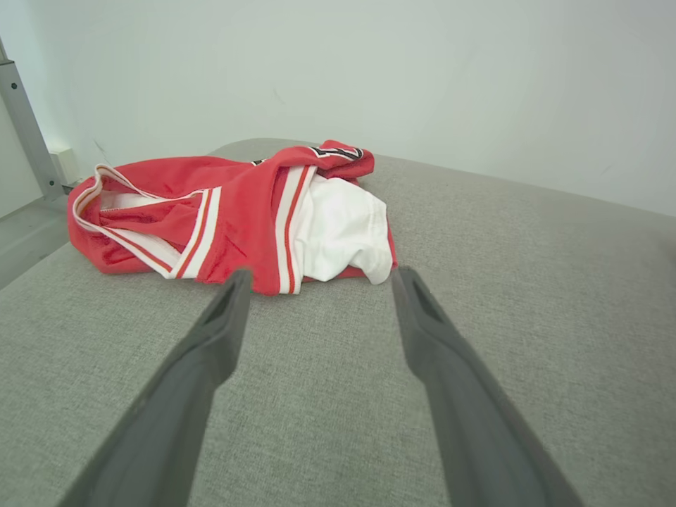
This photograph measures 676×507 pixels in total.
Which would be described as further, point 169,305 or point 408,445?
point 169,305

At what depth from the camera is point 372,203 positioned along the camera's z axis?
26.9 cm

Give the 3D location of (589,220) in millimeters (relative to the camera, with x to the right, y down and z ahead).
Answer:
(258, -34, 361)

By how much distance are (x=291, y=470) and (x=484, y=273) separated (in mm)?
194

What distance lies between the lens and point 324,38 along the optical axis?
0.566 m

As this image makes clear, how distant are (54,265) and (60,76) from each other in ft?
2.360

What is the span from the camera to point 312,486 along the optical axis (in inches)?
6.08

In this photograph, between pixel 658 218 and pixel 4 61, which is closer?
pixel 658 218

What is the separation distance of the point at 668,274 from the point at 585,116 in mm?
354

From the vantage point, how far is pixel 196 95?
0.663m

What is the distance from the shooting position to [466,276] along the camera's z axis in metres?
0.261

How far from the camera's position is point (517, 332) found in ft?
0.735

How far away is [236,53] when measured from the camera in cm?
60.7

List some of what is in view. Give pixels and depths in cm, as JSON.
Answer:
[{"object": "jersey", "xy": [239, 210], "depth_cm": 22.9}]

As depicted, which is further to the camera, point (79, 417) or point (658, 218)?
point (658, 218)

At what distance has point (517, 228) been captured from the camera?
1.061ft

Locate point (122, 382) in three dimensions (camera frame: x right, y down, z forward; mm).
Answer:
(-123, 73, 182)

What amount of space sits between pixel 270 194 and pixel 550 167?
0.550 metres
